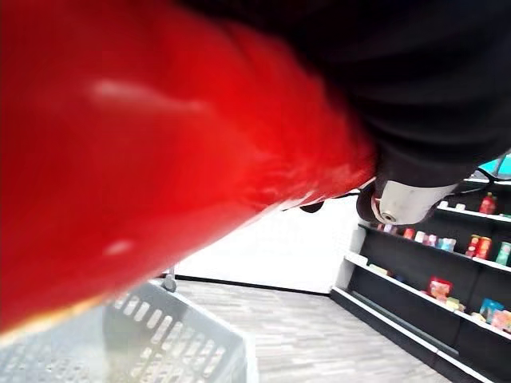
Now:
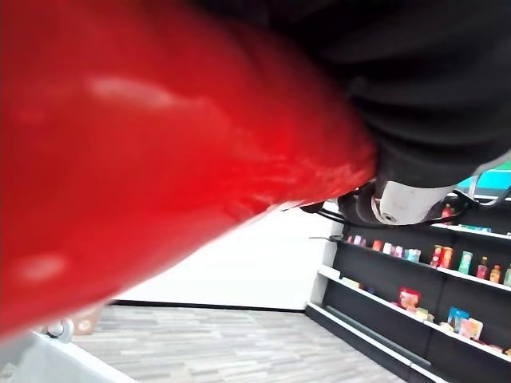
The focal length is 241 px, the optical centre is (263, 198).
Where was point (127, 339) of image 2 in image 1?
hidden
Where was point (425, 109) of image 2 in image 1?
on the gripper
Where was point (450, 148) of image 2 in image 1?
on the gripper
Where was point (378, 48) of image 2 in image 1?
on the gripper
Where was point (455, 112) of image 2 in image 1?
on the gripper
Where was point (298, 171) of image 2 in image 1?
on the gripper
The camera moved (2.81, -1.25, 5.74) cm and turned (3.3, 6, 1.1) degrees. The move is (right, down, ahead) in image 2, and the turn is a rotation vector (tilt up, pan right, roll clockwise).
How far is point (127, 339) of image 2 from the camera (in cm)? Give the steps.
In image 1: hidden, so can't triangulate
Depth ≈ 155.8 cm
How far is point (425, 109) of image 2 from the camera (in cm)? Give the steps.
In image 1: it moves with the camera, so can't triangulate
Depth ≈ 6.2 cm
